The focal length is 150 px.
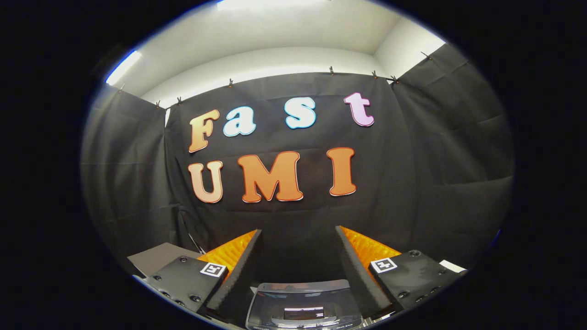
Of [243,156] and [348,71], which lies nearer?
[243,156]

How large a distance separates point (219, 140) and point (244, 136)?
183mm

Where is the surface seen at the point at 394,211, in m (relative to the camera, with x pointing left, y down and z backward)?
(-0.635, 0.327, -0.774)

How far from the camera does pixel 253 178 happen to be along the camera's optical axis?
82.4 cm

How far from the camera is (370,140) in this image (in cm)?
82.7

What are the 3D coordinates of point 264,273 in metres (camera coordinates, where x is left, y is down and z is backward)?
(0.243, 0.900, -0.785)

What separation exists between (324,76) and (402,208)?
1220 millimetres

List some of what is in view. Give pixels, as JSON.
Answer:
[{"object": "washing machine lid", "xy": [303, 305]}]

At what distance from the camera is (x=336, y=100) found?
86.4 centimetres

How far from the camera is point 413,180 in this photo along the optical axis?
786 millimetres

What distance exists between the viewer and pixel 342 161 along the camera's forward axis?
2.676ft

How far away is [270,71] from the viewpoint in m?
1.169

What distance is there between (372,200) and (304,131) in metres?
0.623

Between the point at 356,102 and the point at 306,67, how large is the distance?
2.661ft

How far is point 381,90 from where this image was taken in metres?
0.880

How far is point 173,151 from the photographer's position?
0.834 metres
